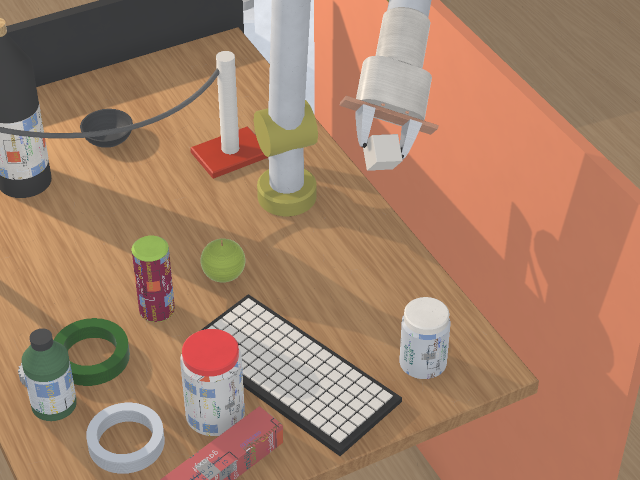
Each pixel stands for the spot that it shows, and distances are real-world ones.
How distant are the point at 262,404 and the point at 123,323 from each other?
0.860ft

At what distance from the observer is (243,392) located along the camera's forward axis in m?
1.925

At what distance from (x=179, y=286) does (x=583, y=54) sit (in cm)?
221.4

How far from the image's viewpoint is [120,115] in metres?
2.414

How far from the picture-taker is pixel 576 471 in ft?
7.795

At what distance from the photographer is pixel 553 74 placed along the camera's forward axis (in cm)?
397.3

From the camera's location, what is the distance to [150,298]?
6.733 ft

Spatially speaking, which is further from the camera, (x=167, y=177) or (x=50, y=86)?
(x=50, y=86)

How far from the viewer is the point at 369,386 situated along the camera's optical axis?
6.491ft

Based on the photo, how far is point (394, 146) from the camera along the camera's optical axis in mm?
1806

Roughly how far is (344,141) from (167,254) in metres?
0.871

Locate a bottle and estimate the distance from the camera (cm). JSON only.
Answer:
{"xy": [48, 377], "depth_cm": 189.3}

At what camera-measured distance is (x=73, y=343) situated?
2.057 meters

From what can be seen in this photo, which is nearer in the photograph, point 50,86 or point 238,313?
point 238,313

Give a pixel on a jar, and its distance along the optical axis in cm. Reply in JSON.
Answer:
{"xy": [424, 338], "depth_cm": 194.7}

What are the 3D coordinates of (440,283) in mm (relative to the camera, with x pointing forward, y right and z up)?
(2152, 184, -66)

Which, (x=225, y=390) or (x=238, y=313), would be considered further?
(x=238, y=313)

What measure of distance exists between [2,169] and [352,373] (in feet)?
2.247

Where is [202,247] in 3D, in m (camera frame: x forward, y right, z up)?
(2.209, -0.184, -0.012)
